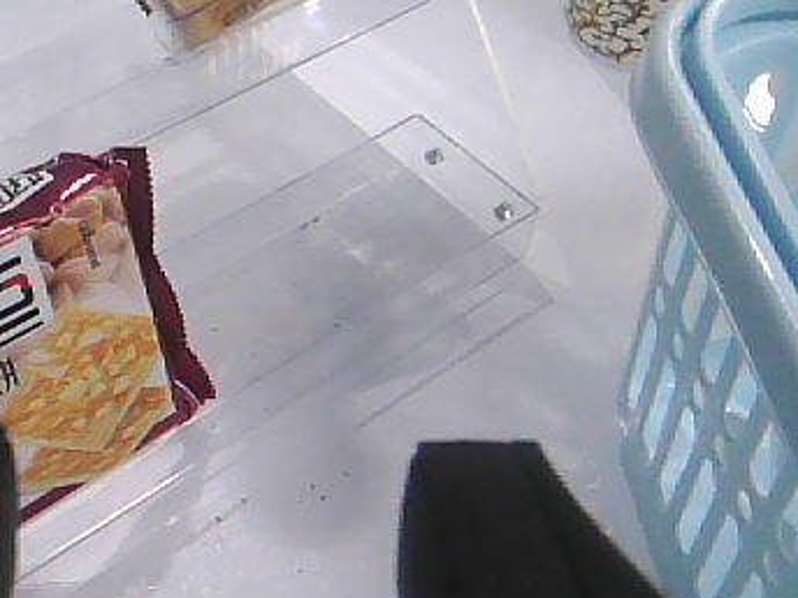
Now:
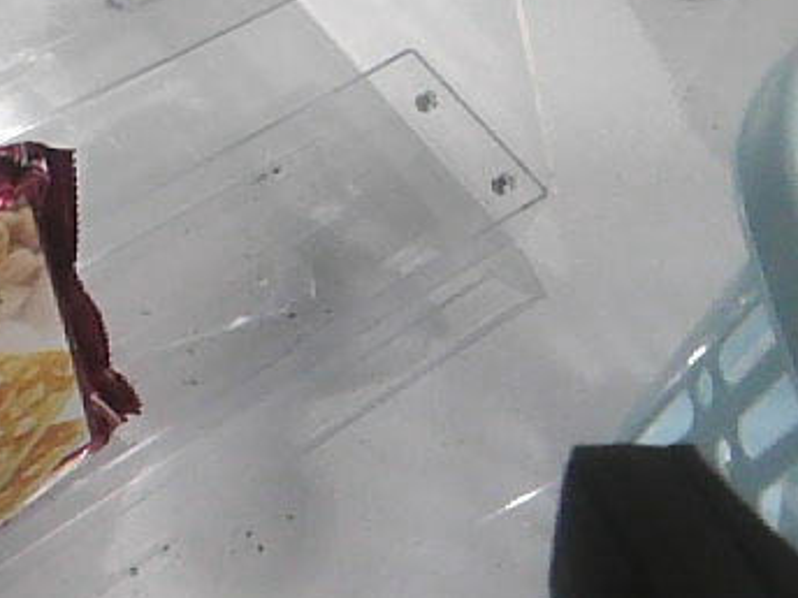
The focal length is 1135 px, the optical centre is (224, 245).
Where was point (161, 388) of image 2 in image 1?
[231, 382]
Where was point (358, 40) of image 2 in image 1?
[378, 122]
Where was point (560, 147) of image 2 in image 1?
[555, 188]
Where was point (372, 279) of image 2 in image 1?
[403, 296]
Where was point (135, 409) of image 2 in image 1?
[211, 394]
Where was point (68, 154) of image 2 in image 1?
[143, 150]
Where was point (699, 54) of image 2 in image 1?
hidden
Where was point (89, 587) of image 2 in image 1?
[181, 536]
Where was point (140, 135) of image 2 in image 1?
[203, 203]
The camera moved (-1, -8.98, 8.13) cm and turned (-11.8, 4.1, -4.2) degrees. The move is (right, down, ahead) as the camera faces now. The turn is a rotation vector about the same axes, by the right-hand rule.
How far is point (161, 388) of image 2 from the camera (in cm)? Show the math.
Same point in image 1: (231, 382)
Lens distortion: small
Without the rotation = (231, 382) rotated by (11.8, -4.1, 4.2) degrees = (148, 145)
Shift in y = 145 - 388 = -243 px
Pixels from centre = 145 - 245 = -100 px
Depth = (focal length * move down - pixels from centre * move ahead) / shift = (1135 * (-8.98) - (-100) * 8.13) / (-243) = (-10192.3 - (-813)) / (-243) = -9379.3 / (-243) = 38.6 cm
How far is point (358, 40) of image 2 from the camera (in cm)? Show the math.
Same point in image 1: (378, 122)
Lens distortion: small
Without the rotation = (378, 122) rotated by (11.8, -4.1, 4.2) degrees = (318, -112)
Shift in y = -112 - 40 = -152 px
Pixels from centre = -112 - 245 = -357 px
Depth = (focal length * move down - pixels from centre * move ahead) / shift = (1135 * (-8.98) - (-357) * 8.13) / (-152) = (-10192.3 - (-2902.41)) / (-152) = -7289.89 / (-152) = 48.0 cm
